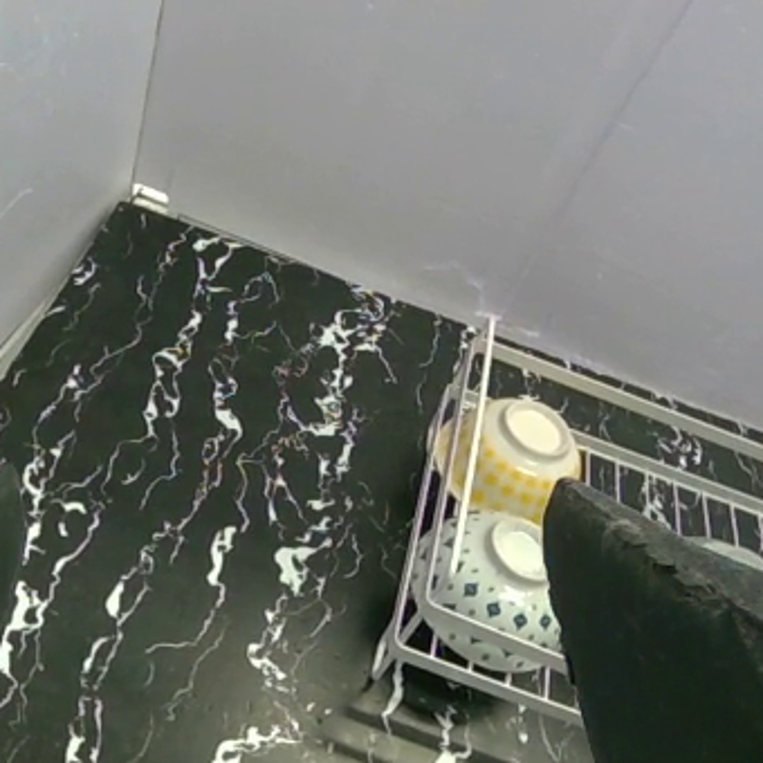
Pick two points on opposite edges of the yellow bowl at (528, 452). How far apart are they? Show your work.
True size ≈ 9.6 cm
Edges: (467, 501), (550, 409)
Apparent size = √((550 - 467)² + (501 - 409)²) = 124 px
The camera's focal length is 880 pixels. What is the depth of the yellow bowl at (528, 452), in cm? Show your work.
Distance from the camera = focal length × true size / apparent size = 880 × 9.6 / 124 = 68.1 cm
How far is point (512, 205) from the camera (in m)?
0.821
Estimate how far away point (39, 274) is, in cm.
75.5
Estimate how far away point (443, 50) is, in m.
0.748
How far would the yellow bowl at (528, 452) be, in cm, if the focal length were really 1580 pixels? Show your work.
Distance from the camera = focal length × true size / apparent size = 1580 × 9.6 / 124 = 122.3 cm
